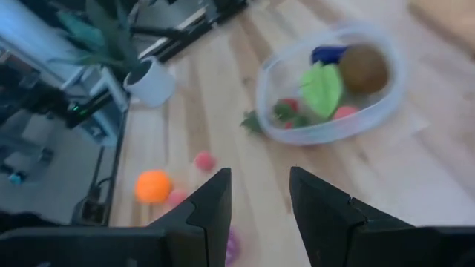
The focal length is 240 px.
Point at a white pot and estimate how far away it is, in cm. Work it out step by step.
Position in the image: (152, 89)
Endpoints: (137, 97), (165, 69)
Size in pixels = sqrt((165 - 137)**2 + (97 - 69)**2) = 40 px
Real size ~ 9.1 cm
Distance = focal length * real size / size in pixels = 240 * 9.1 / 40 = 54.6 cm
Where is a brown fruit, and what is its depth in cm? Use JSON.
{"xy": [364, 66], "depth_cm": 26.9}
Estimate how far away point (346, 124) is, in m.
0.248
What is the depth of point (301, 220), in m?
0.091
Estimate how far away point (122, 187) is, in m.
0.470
